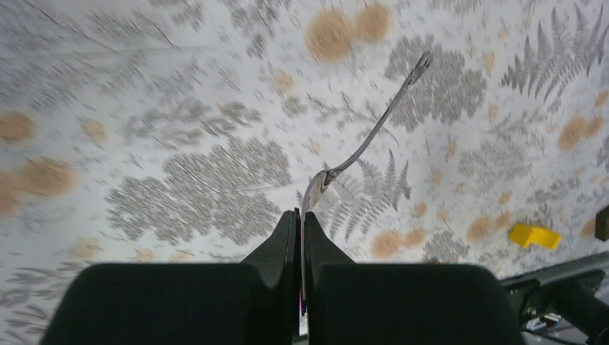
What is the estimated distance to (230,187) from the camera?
0.895 ft

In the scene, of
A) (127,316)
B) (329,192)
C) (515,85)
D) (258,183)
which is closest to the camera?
(127,316)

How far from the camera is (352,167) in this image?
30.7cm

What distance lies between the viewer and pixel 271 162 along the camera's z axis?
277 millimetres

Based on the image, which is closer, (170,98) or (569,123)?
(170,98)

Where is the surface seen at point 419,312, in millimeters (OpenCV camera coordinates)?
(12, 14, 31)

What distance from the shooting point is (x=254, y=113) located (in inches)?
10.03

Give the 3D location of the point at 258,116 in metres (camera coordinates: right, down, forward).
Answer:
(-0.040, -0.050, 0.256)

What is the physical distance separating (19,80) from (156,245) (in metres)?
0.153

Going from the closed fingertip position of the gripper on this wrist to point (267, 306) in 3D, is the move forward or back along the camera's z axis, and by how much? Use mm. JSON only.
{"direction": "back", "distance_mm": 102}

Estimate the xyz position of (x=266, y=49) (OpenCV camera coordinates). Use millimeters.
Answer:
(-30, -98, 239)

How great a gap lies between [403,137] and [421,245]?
15.4cm

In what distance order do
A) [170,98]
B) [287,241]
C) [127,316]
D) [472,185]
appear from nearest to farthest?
[127,316] < [287,241] < [170,98] < [472,185]

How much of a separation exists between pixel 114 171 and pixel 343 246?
233 millimetres

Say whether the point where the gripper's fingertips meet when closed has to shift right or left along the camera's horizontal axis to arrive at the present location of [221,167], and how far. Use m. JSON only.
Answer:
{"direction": "left", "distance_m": 0.070}

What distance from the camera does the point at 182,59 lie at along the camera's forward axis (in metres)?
0.222

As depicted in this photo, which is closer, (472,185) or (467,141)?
(467,141)

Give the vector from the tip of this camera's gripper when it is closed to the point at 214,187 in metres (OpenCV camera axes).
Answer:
(-0.077, -0.008, 0.119)

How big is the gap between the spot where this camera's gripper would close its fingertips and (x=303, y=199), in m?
0.147

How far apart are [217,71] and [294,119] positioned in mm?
74

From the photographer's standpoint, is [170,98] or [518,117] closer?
[170,98]

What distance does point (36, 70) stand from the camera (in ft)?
0.648

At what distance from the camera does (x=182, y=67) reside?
0.736ft

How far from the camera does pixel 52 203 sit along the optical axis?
23.1 cm

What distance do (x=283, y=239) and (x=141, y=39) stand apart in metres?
0.188

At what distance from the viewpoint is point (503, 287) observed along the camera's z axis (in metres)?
0.492

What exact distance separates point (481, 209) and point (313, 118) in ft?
0.894
